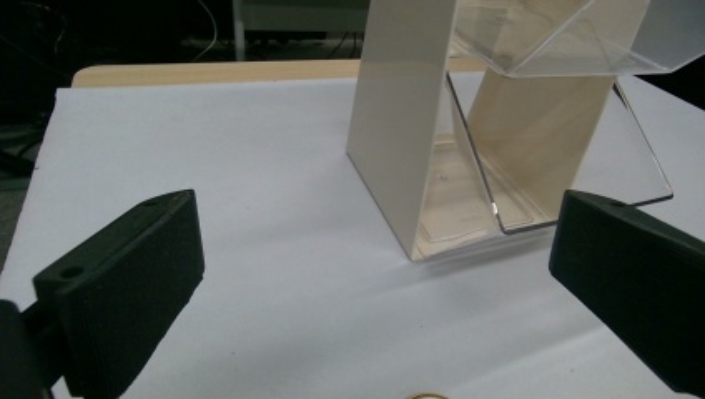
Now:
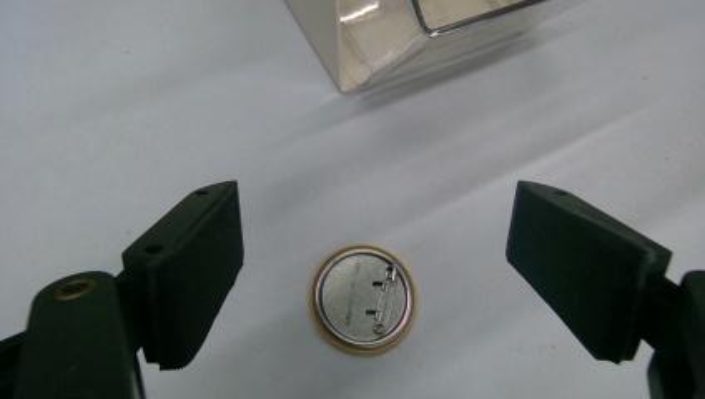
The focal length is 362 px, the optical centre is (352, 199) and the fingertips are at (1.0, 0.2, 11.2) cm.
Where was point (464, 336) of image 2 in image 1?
out of view
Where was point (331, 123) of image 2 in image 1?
[403, 284]
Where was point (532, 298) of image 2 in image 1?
out of view
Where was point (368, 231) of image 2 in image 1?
[437, 382]
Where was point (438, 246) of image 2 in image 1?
out of view
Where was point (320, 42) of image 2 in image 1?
[397, 221]
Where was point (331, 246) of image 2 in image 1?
[406, 392]
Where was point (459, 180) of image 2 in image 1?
[511, 346]
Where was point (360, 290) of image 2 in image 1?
out of view
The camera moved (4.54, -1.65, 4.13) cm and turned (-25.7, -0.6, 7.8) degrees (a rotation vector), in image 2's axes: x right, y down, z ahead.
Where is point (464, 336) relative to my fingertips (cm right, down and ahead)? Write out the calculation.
Match in image 1: out of view, so can't triangulate
Depth by eye ≈ 15.1 cm
Right of the camera = (x - centre x) · depth / focal length = (464 - 352) · 15.1 / 362 = 4.7 cm
Down from the camera = (y - centre y) · depth / focal length = (336 - 199) · 15.1 / 362 = 5.7 cm
Offset = (right, down, depth) - fingertips = (4.7, 5.7, 15.1) - (1.0, 0.2, 11.2) = (3.7, 5.5, 3.9) cm
Would closing now pinch that exact spot? no
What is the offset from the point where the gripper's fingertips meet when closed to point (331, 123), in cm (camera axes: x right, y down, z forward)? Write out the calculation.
Match in image 1: (403, 284)
Lens distortion: small
Without the rotation = (403, 284) rotated by (25.7, 0.6, -7.8) degrees = (407, 111)
Shift in x = 407 - 331 = 76 px
Pixels from centre = 407 - 352 = 55 px
Depth = (focal length · move right - pixels from centre · move ahead) / shift = (362 · 4.54 - 55 · 4.13) / 76 = (1643.48 - 227.15) / 76 = 1416.33 / 76 = 18.6 cm
Right of the camera = (x - centre x) · depth / focal length = (331 - 352) · 18.6 / 362 = -1.1 cm
Down from the camera = (y - centre y) · depth / focal length = (123 - 199) · 18.6 / 362 = -3.9 cm
Offset = (right, down, depth) - fingertips = (-1.1, -3.9, 18.6) - (1.0, 0.2, 11.2) = (-2.1, -4.1, 7.4) cm
Would closing now pinch that exact spot? no
